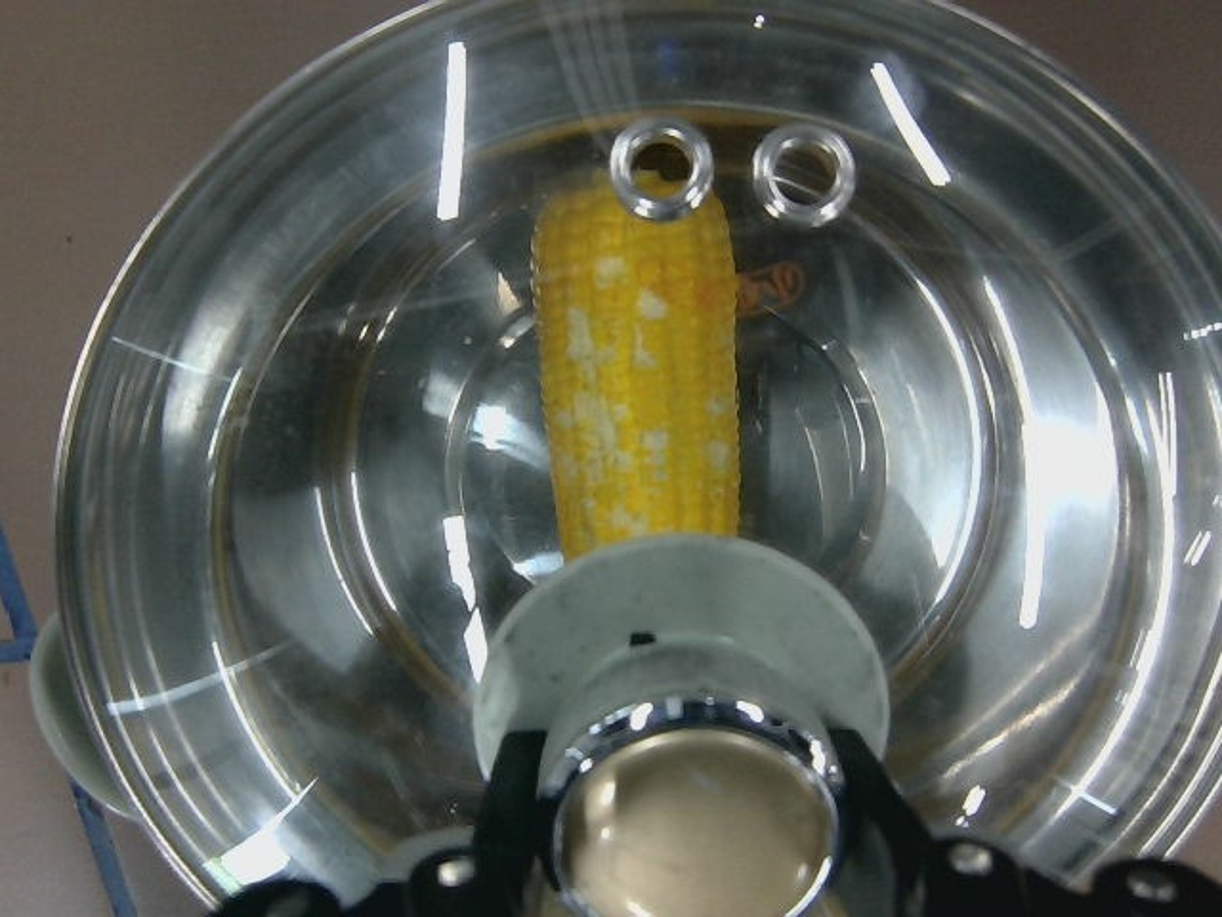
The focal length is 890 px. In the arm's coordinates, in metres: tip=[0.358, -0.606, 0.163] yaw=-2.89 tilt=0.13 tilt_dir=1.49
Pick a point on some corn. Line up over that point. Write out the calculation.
Corn: pixel (634, 295)
Where the gripper would land: (680, 778)
Error right in the picture ≈ -0.008 m
Error up in the picture ≈ 0.083 m
Picture right, in the arm's axes = (cos(yaw), sin(yaw)) = (cos(-2.89), sin(-2.89)) = (-0.969, -0.249)
Picture up, in the arm's axes = (-sin(yaw), cos(yaw)) = (0.249, -0.969)
Move = error right · picture right + error up · picture up = -0.008 · (-0.969, -0.249) + 0.083 · (0.249, -0.969) = (0.028, -0.078) m
New position = tip + move = (0.358, -0.606) + (0.028, -0.078) = (0.386, -0.684) m
Distance to move = √(0.028² + (-0.078)²) = 0.083 m
Already lined up (within 0.02 m)? 0.083 ≥ 0.02, so no
